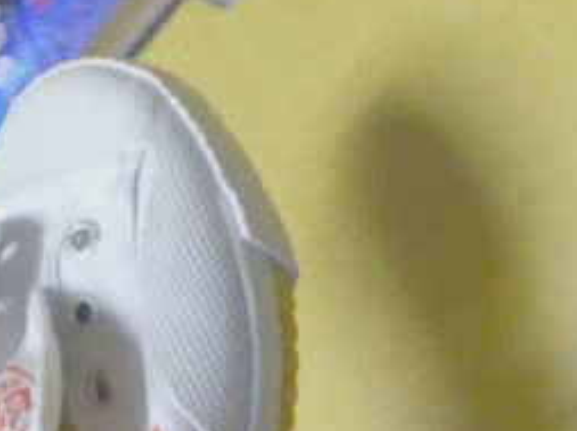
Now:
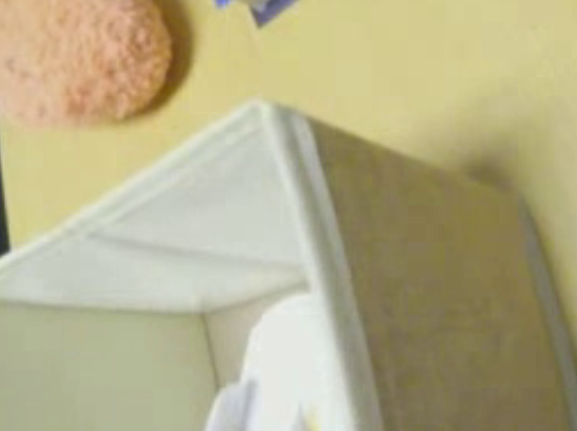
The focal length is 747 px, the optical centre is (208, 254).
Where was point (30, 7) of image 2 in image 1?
out of view
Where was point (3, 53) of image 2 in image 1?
out of view
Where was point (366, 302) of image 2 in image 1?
out of view
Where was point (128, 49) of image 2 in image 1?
out of view
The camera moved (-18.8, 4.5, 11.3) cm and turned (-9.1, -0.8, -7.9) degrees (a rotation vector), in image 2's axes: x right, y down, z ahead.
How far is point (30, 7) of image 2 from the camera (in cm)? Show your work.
Same point in image 1: out of view, so can't triangulate
Depth ≈ 44.7 cm
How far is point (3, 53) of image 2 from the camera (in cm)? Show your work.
Same point in image 1: out of view, so can't triangulate
Depth ≈ 46.2 cm
